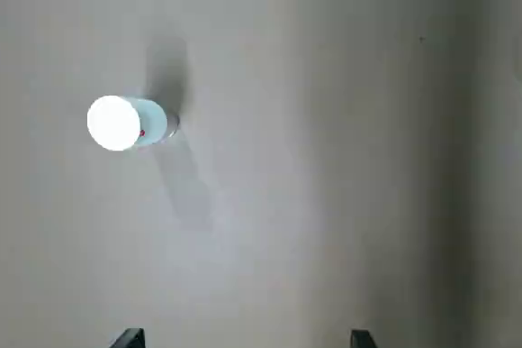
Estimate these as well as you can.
<question>What's the distance between the gripper's fingertips and the oil pot seen at 114,123?</question>
<answer>0.321 meters</answer>
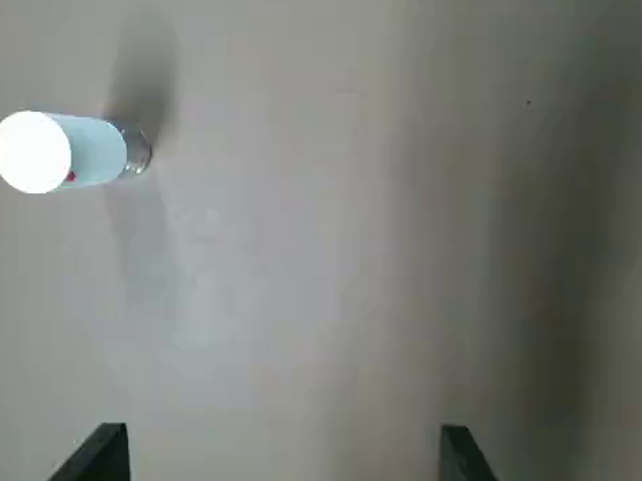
<question>What's the distance between the gripper's fingertips and the oil pot seen at 62,151?</question>
<answer>0.314 meters</answer>
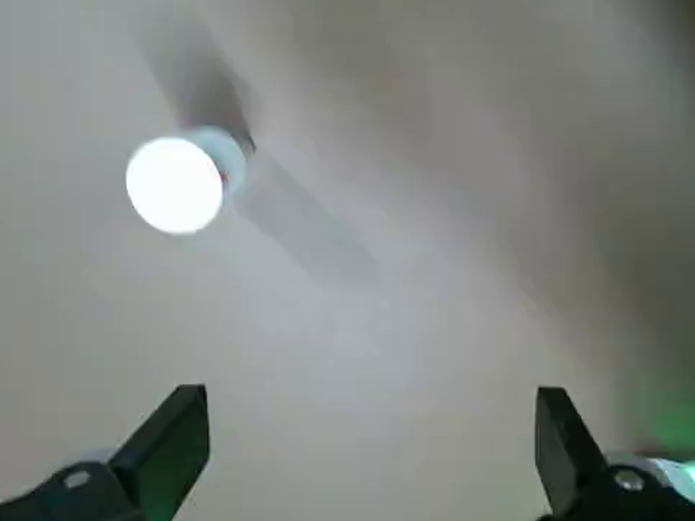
<question>What's the distance between the gripper's fingertips and the oil pot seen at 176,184?</question>
<answer>0.256 meters</answer>
